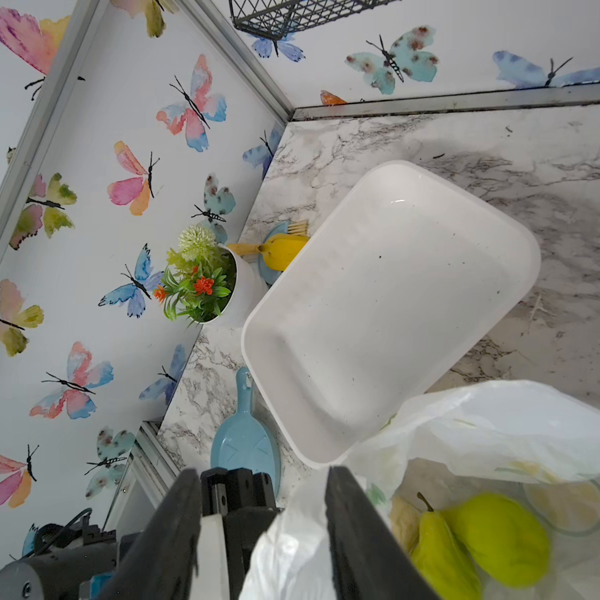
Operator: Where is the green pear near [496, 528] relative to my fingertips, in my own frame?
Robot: 21.4 cm right, 21.7 cm down, 12.1 cm forward.
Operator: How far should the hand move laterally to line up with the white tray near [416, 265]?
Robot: 22.1 cm right.
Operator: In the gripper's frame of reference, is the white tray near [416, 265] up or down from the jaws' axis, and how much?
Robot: 8.2 cm down.
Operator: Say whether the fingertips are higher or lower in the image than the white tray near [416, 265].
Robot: Lower.
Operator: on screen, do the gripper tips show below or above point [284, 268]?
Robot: Below.
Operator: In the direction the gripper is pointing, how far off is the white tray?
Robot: Approx. 37.3 cm.
